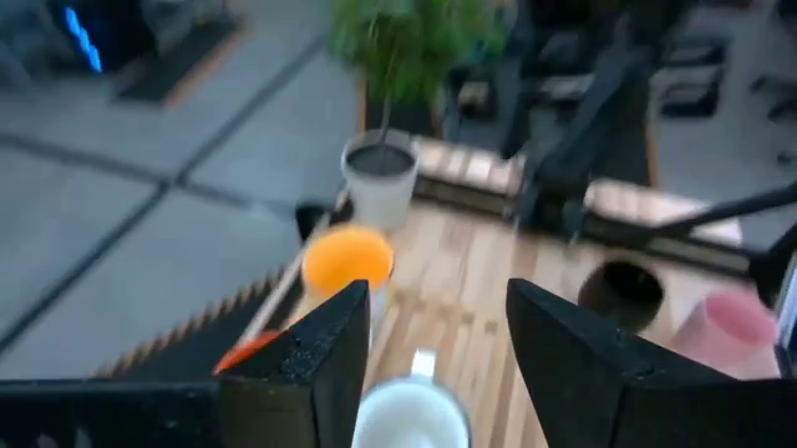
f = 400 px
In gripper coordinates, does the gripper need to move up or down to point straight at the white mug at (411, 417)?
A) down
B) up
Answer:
A)
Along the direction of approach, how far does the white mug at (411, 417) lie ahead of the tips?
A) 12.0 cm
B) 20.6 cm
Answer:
A)
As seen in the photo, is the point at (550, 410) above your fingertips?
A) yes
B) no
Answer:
B)
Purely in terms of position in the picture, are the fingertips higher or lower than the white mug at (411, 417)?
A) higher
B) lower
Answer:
A)
